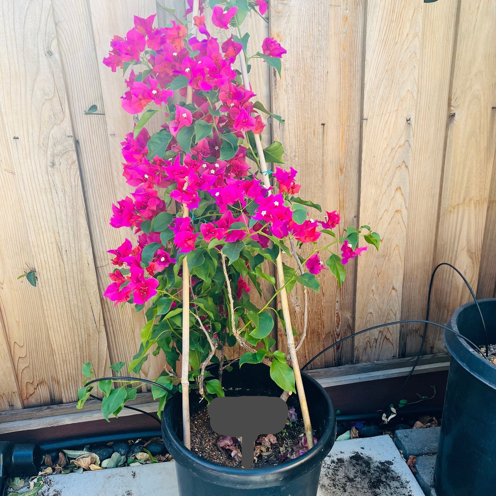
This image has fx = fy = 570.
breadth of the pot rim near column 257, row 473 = 26.2 cm
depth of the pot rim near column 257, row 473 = 94.6 cm
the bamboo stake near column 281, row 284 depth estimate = 101.2 cm
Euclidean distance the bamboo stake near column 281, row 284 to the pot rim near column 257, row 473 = 31.7 cm
